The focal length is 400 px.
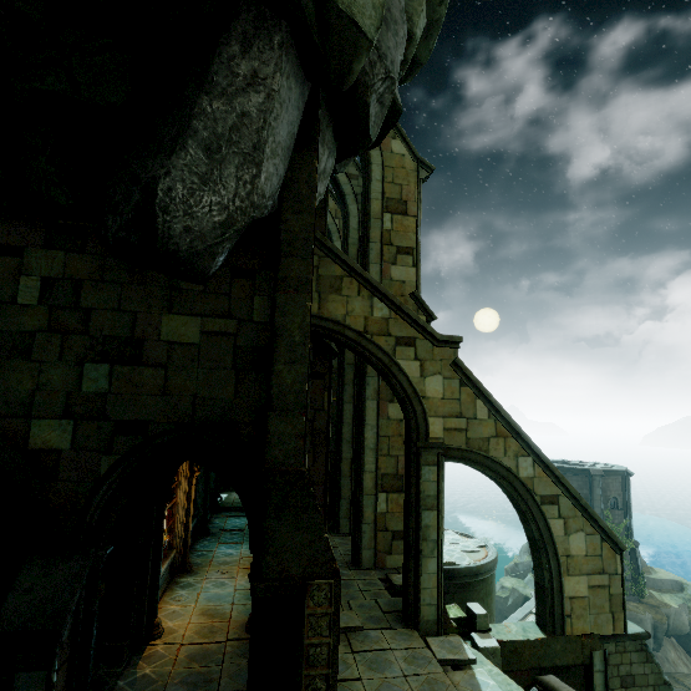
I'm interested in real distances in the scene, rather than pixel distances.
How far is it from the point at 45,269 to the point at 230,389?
3.12 m

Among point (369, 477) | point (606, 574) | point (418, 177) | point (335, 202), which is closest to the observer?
point (606, 574)

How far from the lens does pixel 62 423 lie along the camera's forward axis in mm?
5425

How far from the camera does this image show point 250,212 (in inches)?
232

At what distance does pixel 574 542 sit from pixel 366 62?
12.6 meters

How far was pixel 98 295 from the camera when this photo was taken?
19.0 ft

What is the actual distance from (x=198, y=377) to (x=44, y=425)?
211 centimetres

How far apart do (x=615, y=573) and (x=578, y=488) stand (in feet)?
83.0

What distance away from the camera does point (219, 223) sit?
5604 mm

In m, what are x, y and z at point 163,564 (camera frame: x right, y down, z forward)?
(-5.27, 6.36, 11.19)

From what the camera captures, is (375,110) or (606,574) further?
(606,574)

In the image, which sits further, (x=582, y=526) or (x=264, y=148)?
(x=582, y=526)

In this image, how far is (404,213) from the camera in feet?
53.4

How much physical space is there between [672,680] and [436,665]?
31.4 meters

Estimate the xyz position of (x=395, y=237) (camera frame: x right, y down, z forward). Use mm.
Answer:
(1968, -4250, 16014)

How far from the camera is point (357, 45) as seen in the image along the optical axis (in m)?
6.20

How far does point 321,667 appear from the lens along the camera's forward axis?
5314 mm

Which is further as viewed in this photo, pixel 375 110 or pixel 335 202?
pixel 335 202

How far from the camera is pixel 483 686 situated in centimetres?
770

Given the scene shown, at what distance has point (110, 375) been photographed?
5.65 m

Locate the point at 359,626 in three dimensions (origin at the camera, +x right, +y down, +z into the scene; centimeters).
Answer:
(34, 690, 943)

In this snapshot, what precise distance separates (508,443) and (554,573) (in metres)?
3.69

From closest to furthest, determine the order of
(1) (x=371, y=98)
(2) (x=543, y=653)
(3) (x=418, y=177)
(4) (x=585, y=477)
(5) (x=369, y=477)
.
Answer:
1. (1) (x=371, y=98)
2. (2) (x=543, y=653)
3. (5) (x=369, y=477)
4. (3) (x=418, y=177)
5. (4) (x=585, y=477)
